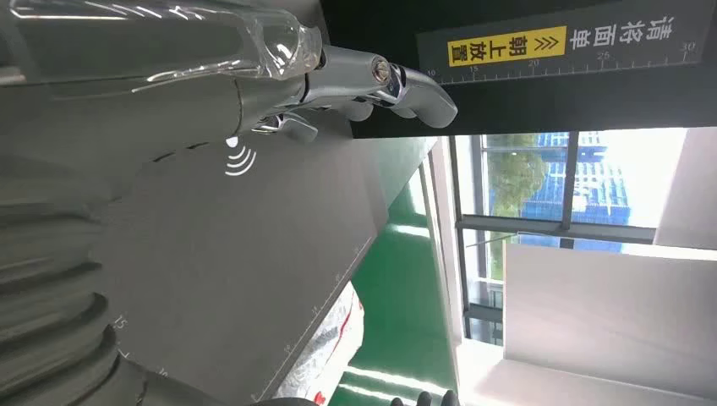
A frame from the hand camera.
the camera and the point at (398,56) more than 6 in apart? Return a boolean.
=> true
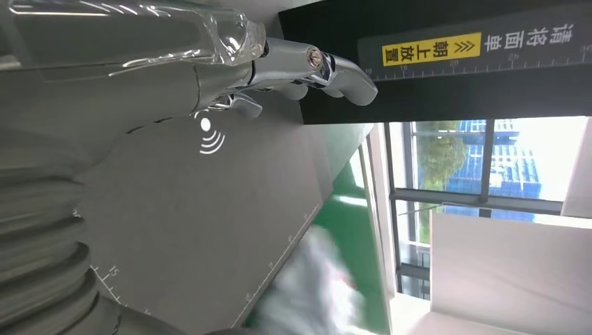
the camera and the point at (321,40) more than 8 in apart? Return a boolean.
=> true
